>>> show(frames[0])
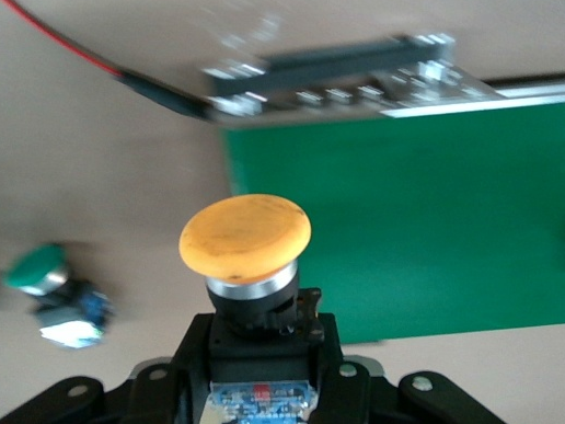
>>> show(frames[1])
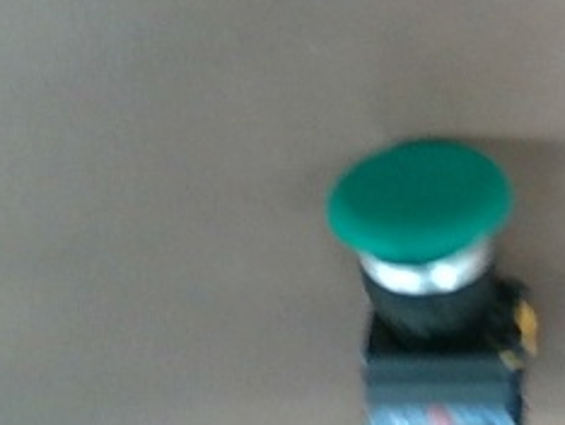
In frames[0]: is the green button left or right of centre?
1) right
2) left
2)
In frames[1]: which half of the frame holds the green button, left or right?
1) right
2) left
1)
